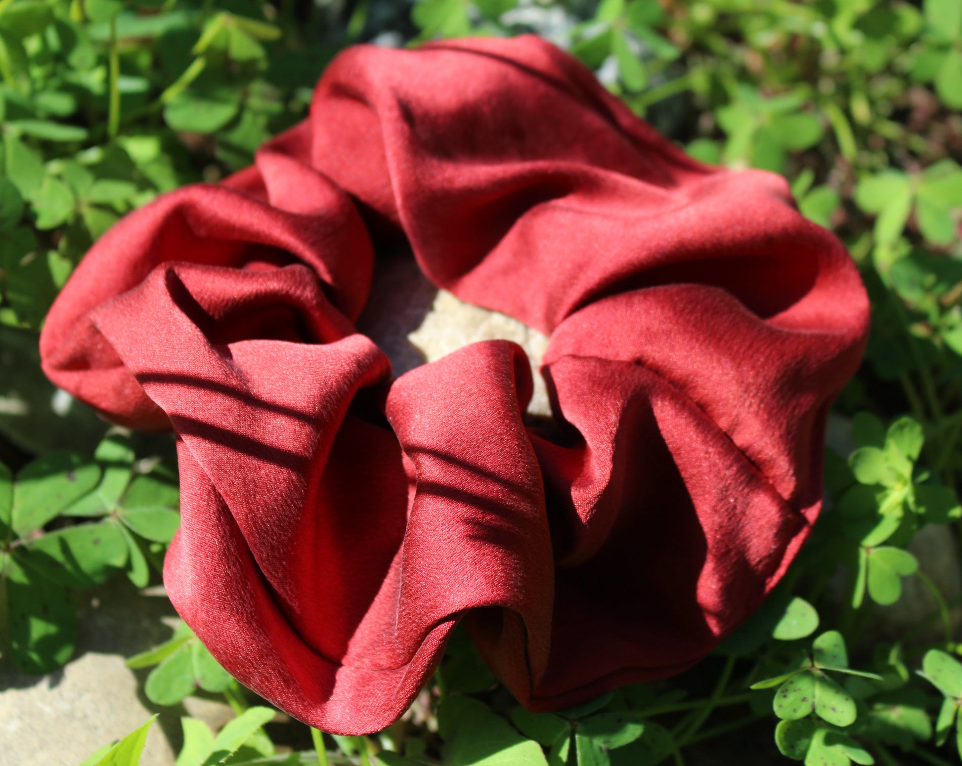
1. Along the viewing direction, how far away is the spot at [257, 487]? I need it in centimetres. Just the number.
16.6
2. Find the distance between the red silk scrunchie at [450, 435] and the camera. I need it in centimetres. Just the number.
16.7
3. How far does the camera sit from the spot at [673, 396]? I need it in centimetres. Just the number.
18.0
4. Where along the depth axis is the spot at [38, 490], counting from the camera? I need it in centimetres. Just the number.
19.7
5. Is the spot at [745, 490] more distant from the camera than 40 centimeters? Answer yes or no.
no
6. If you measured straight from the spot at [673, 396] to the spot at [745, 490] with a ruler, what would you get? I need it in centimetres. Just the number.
1.7
